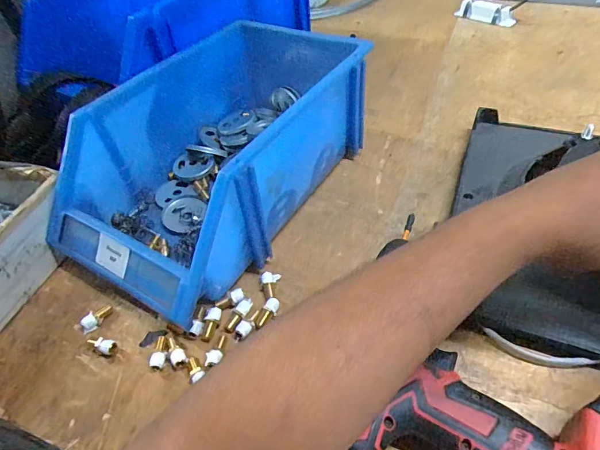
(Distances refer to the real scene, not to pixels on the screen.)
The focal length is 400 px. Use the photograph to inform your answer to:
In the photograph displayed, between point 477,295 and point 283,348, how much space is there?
118 millimetres

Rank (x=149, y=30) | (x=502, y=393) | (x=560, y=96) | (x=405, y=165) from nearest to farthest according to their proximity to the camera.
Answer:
1. (x=502, y=393)
2. (x=149, y=30)
3. (x=405, y=165)
4. (x=560, y=96)

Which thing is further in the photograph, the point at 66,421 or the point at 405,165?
the point at 405,165

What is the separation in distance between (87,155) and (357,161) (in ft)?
0.979

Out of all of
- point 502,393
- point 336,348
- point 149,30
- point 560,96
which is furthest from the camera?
point 560,96

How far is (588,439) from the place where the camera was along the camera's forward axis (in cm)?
21.8

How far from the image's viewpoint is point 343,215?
43.4cm

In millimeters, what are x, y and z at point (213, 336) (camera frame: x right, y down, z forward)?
(-75, 97, 344)

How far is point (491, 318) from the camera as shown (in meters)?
0.331

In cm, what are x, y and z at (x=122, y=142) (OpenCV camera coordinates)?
(-18.2, -8.5, 40.7)

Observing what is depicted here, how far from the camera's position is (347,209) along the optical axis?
441 millimetres

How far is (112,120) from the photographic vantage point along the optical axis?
1.282 feet

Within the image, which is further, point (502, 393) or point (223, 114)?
point (223, 114)

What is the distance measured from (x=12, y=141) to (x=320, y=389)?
1.963 feet

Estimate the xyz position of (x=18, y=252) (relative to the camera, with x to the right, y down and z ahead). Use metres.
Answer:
(-0.257, 0.025, 0.361)

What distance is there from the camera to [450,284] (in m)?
0.223

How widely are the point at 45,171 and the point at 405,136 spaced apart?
1.367 feet

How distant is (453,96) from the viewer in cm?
58.3

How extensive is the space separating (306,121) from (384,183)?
0.144 meters

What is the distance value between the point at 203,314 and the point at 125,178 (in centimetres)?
18.1

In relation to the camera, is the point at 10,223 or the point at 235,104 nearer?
the point at 10,223

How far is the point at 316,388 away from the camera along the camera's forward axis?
208 millimetres

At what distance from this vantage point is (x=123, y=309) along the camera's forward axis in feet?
1.217
